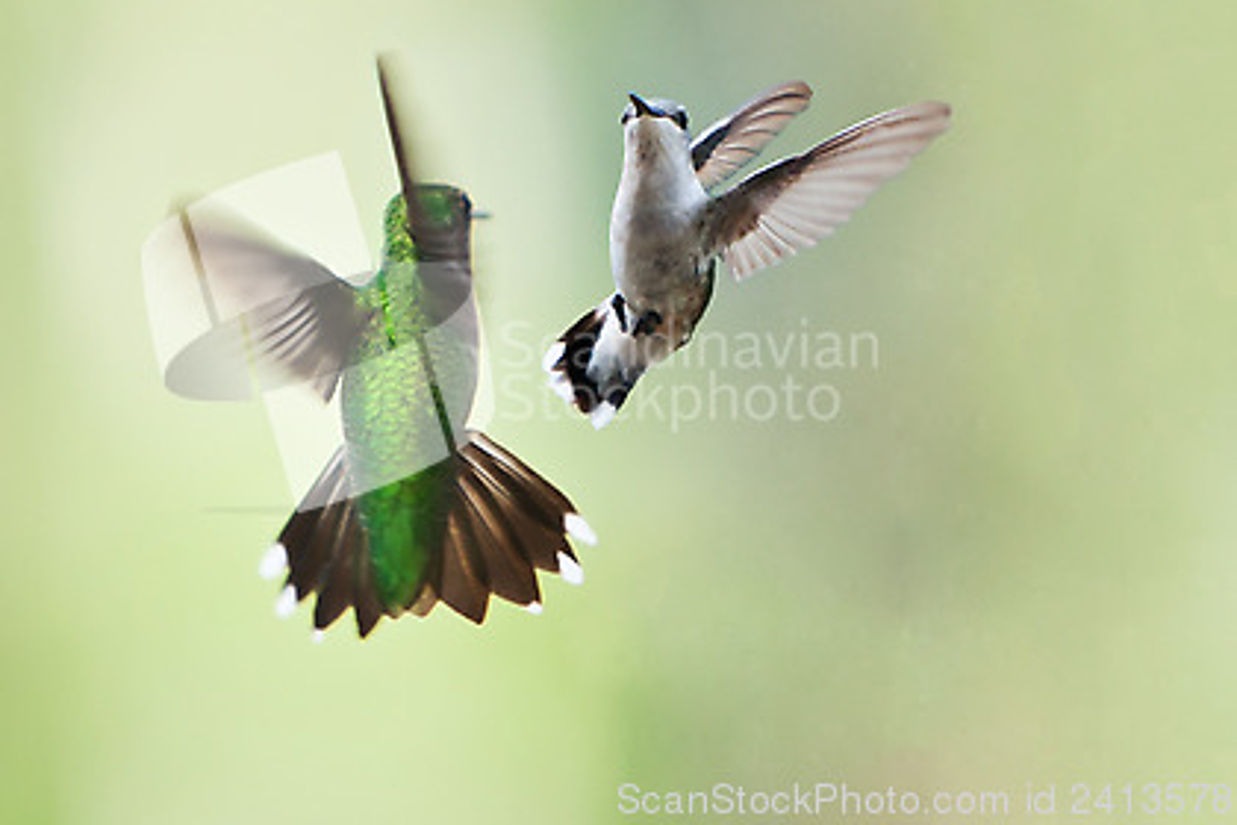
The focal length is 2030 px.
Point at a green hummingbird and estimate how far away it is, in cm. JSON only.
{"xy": [399, 419], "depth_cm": 33.1}
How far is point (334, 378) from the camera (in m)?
0.33
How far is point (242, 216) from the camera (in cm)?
29.9
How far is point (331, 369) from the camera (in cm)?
33.3
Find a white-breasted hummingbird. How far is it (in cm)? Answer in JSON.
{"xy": [714, 225], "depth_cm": 30.6}
